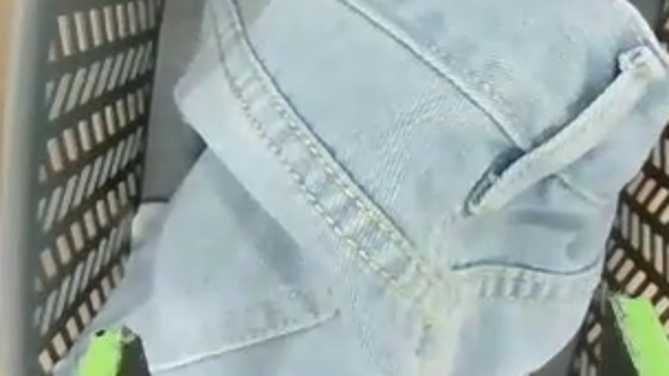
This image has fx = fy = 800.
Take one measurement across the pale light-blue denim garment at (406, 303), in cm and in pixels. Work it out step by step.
Real size ≈ 12.0 cm
Edges: (171, 198), (541, 364)
Apparent size = √((541 − 171)² + (364 − 198)²) = 406 px
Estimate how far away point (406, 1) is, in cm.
19.8
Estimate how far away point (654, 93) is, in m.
0.193
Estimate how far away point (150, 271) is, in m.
0.228
